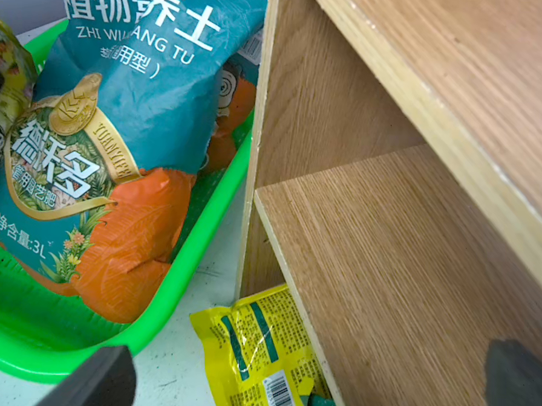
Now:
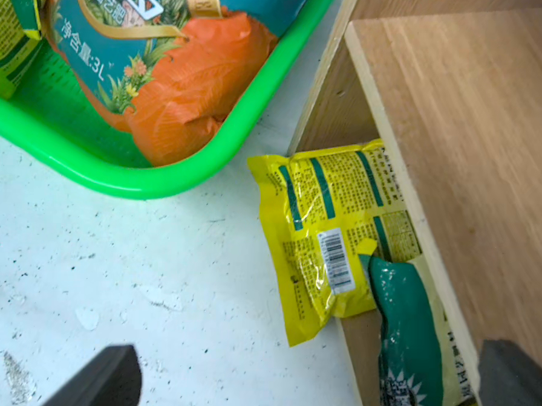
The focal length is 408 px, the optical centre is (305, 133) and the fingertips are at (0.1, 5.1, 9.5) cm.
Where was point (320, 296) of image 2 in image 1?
out of view
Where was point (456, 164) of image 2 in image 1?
[351, 303]
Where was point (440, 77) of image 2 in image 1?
[334, 224]
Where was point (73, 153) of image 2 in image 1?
[16, 349]
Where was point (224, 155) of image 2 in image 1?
[176, 296]
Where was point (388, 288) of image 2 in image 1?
out of view
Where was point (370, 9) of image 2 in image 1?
[269, 178]
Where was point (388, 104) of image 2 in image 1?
[289, 258]
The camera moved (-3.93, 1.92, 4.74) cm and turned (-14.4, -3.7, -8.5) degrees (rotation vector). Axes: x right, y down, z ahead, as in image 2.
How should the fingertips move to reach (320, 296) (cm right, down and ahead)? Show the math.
Match in image 1: out of view, so can't triangulate
Depth by eye ~ 28.0 cm
Right of the camera ~ 1.0 cm
Down from the camera ~ 10.5 cm
From the fingertips = (right, down, depth) - fingertips = (1.0, 10.5, 28.0) - (0.1, 5.1, 9.5) = (0.9, 5.4, 18.5) cm
Is that point where the fingertips would close? no
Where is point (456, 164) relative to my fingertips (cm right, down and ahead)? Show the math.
Match in image 1: (351, 303)
Lens distortion: small
Without the rotation = (351, 303) rotated by (14.4, 3.7, 8.5) degrees = (357, 199)
Disparity in x = 357 - 456 = -99 px
Pixels from centre = 357 - 305 = 52 px
Depth = (focal length * move right - pixels from centre * move ahead) / disparity = (408 * (-3.93) - 52 * 4.74) / (-99) = (-1603.44 - 246.48) / (-99) = -1849.92 / (-99) = 18.7 cm
Right of the camera = (x - centre x) * depth / focal length = (456 - 305) * 18.7 / 408 = 6.9 cm
Down from the camera = (y - centre y) * depth / focal length = (164 - 133) * 18.7 / 408 = 1.4 cm
From the fingertips = (right, down, depth) - fingertips = (6.9, 1.4, 18.7) - (0.1, 5.1, 9.5) = (6.8, -3.7, 9.2) cm
Is that point where the fingertips would close? no
